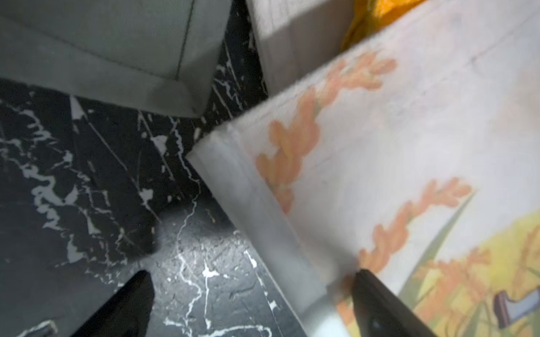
Input: In this picture, how far from the camera is the surface at (82,244), in mm?
Output: approximately 97mm
Input: Which lies at the greater depth: the surface at (7,184) or the surface at (235,284)?
Output: the surface at (235,284)
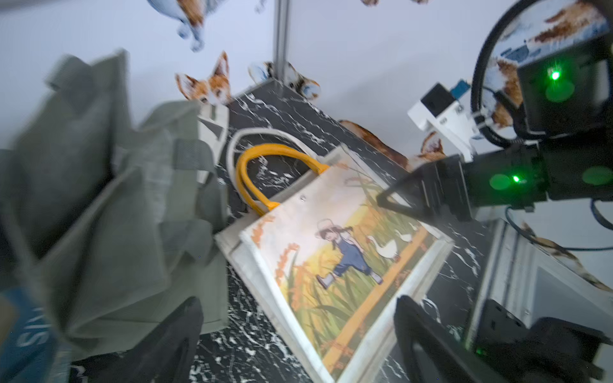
Input: In this picture, how far from the camera is the surface at (331,279), in mm?
Output: approximately 356mm
Input: Which lies at the greater depth: the surface at (257,96) or the surface at (426,341)?
Output: the surface at (257,96)
